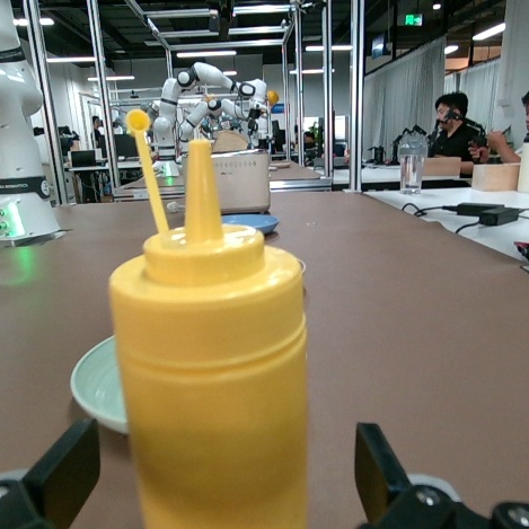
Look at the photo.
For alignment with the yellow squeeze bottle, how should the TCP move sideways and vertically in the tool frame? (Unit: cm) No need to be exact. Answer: Left 0 centimeters; up 5 centimeters.
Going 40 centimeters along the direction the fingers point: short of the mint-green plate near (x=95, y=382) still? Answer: Nope.
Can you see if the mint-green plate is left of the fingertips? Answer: Yep.
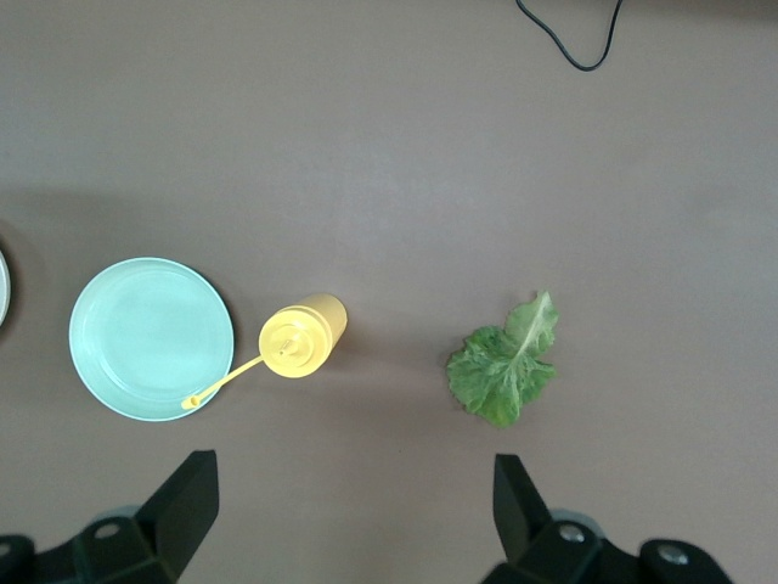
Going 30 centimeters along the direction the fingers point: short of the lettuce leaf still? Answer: Yep.
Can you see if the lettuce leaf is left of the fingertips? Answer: Nope.
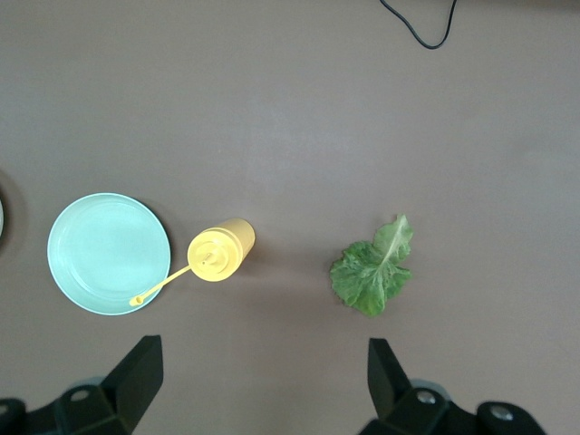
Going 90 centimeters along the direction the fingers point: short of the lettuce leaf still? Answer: Nope.
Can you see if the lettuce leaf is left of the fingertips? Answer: Nope.
